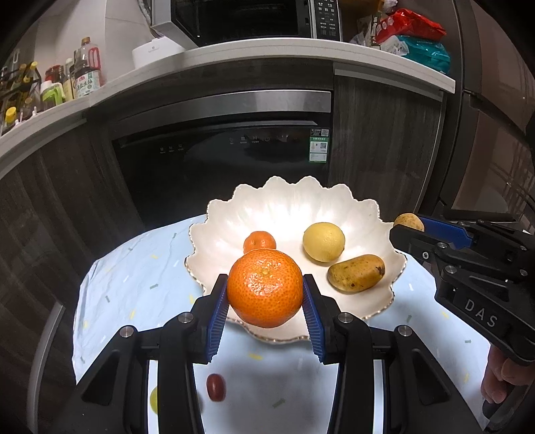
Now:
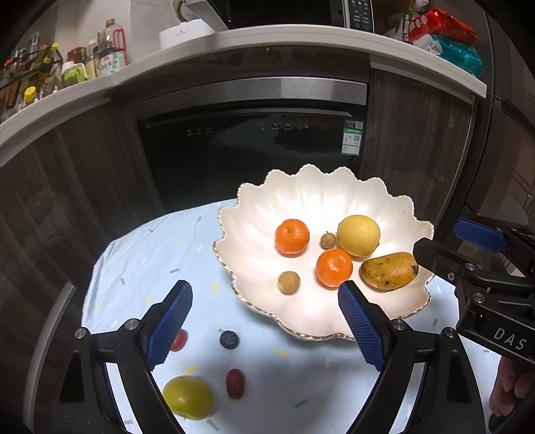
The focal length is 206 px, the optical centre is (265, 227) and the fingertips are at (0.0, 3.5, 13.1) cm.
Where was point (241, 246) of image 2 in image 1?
[212, 259]
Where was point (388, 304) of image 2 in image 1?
[353, 305]
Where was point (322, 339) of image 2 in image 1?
[286, 341]
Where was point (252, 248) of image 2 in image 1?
[223, 261]
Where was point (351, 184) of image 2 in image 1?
[316, 192]
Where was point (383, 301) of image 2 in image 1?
[349, 303]
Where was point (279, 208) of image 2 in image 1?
[248, 220]
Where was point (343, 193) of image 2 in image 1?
[309, 201]
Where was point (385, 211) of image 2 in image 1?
[350, 216]
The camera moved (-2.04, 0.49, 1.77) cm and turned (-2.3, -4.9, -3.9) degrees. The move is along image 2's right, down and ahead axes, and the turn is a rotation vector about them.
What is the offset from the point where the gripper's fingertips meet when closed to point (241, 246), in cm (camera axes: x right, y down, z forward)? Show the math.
Match in image 1: (212, 259)
Lens distortion: too large to triangulate
Depth ≈ 25.7 cm
Right of the camera = (x − centre x) × depth ÷ focal length = (241 − 265) × 25.7 ÷ 206 = -3.0 cm
Down from the camera = (y − centre y) × depth ÷ focal length = (246 − 227) × 25.7 ÷ 206 = 2.4 cm
Offset = (right, down, depth) − fingertips = (-3.0, 2.4, 25.7) − (0.0, 3.5, 13.1) = (-3.0, -1.1, 12.6) cm
Between the fingers? no
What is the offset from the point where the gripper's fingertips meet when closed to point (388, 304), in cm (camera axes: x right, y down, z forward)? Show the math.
Match in image 1: (353, 305)
Lens distortion: too large to triangulate
Depth ≈ 19.3 cm
Right of the camera ≈ 14.1 cm
Down from the camera ≈ 8.8 cm
Offset = (right, down, depth) − fingertips = (14.1, 8.8, 19.3) − (0.0, 3.5, 13.1) = (14.1, 5.3, 6.2) cm
Between the fingers? no
